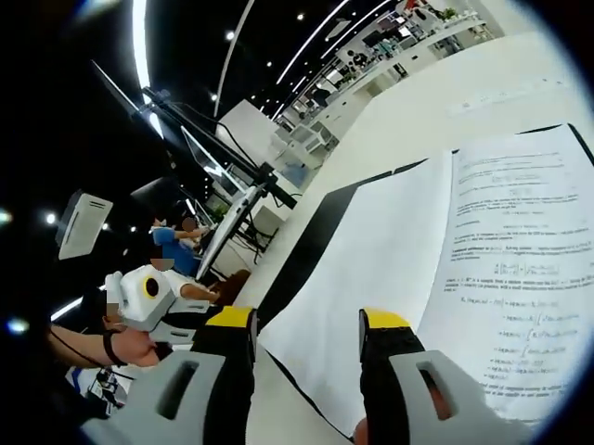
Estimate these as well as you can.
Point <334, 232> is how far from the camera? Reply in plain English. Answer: It's about 30.5cm away.
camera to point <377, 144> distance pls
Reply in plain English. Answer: Point <377, 144> sits about 39.5cm away.
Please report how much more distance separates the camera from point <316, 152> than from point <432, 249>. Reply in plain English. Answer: 308.6cm, approximately.
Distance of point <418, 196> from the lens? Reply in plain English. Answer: Depth: 19.3cm.
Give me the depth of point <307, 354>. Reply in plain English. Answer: I'd say 17.4cm.
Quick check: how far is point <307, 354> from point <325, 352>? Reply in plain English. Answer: Somewhere around 2.6cm.
